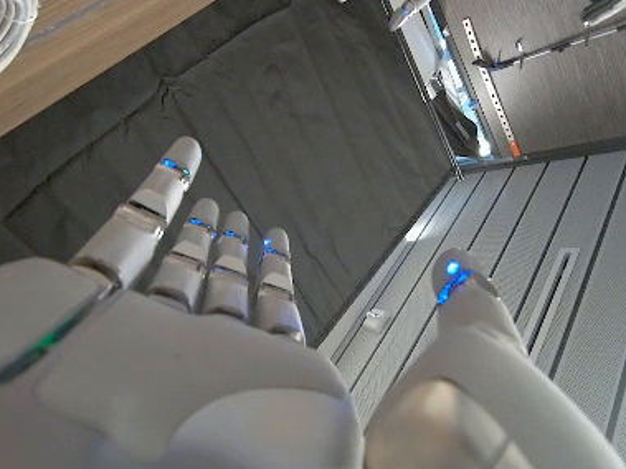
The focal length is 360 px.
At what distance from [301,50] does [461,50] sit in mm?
1626

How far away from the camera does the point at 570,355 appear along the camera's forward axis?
148.9 centimetres

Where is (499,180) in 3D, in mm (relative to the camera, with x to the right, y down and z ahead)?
(1243, -336, 2511)

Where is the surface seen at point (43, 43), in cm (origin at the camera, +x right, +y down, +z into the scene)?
(-29.6, -19.4, 38.3)

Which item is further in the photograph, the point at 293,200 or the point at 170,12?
the point at 293,200

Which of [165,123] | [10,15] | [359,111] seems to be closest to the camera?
[10,15]

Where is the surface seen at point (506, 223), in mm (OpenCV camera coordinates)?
(1122, -61, 2194)

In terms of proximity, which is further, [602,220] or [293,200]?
[602,220]

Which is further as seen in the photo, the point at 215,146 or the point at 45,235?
the point at 215,146

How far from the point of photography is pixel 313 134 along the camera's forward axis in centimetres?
103.9

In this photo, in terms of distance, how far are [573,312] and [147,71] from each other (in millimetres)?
1782

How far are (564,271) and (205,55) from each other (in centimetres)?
178.4

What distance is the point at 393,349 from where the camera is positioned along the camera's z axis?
1.992 metres

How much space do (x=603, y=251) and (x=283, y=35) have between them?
5.559 ft

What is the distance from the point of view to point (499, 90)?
228.0 centimetres

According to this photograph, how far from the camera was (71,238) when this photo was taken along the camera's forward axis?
68.5cm

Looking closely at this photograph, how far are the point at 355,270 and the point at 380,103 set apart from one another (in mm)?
504

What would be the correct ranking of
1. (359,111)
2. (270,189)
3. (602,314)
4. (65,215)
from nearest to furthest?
(65,215) < (270,189) < (359,111) < (602,314)

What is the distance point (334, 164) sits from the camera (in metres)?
1.099

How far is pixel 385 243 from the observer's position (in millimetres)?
1259

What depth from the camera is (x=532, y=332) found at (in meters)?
1.641

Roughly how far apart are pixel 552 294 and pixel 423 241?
0.887m

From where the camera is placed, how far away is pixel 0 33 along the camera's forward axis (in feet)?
0.898
